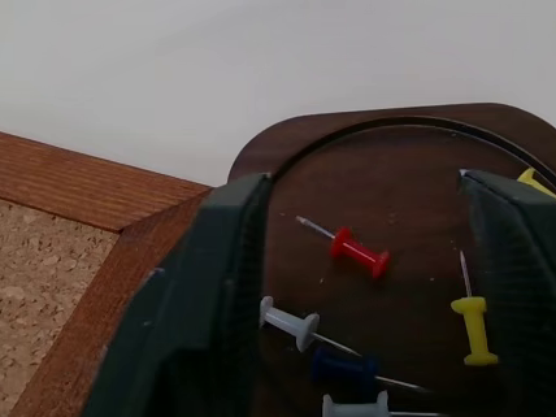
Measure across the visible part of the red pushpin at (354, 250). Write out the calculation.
Actual size ~ 2.6 cm
Edge pixels: (298, 217), (385, 269)
Size in pixels = sqrt((385 - 298)**2 + (269 - 217)**2) = 101 px
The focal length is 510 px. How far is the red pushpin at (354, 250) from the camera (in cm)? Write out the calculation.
Depth = focal length * actual size / size in pixels = 510 * 2.6 / 101 = 13.1 cm
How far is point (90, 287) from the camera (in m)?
0.114
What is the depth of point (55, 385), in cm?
10.1
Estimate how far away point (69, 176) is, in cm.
13.4
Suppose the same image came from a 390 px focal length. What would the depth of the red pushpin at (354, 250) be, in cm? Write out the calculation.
Depth = focal length * actual size / size in pixels = 390 * 2.6 / 101 = 10.0 cm
